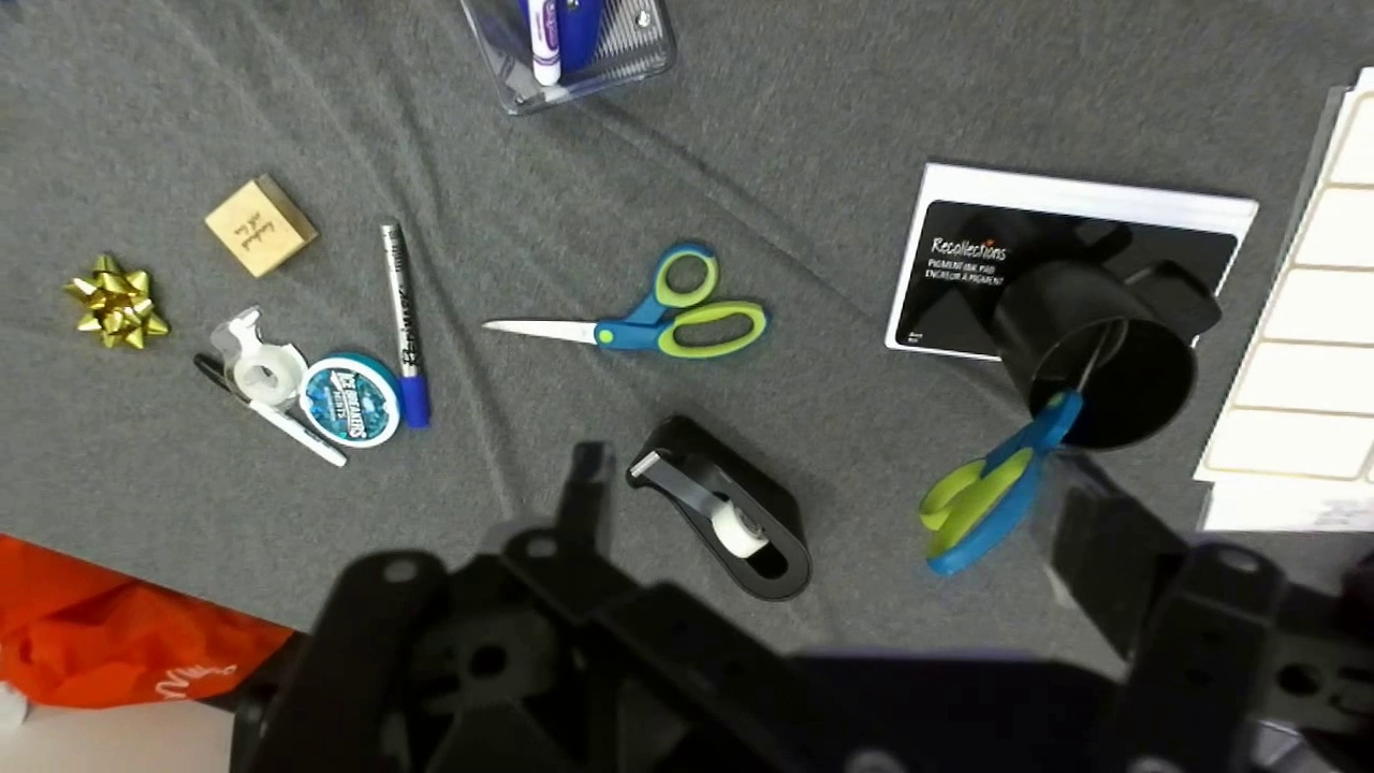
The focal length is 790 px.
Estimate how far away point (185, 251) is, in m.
0.574
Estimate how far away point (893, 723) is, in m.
0.077
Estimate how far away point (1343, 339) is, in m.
0.513
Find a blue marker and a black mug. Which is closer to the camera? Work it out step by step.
Blue marker: at (406, 321), depth ≈ 57.1 cm
Black mug: at (1072, 333), depth ≈ 40.8 cm
Compare the depths: 40.8 < 57.1
Closer to the camera: black mug
